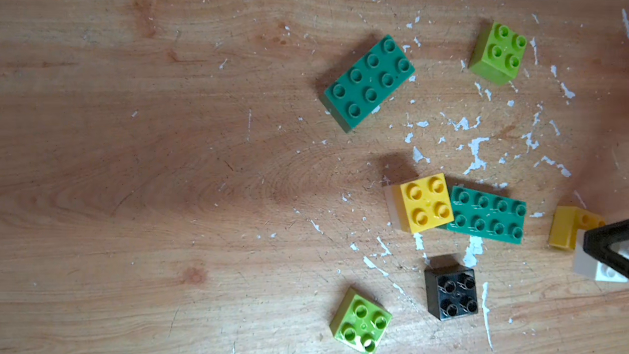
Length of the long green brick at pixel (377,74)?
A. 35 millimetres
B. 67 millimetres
B
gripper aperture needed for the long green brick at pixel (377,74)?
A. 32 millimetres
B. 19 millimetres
A
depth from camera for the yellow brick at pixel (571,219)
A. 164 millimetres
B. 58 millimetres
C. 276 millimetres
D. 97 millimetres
C
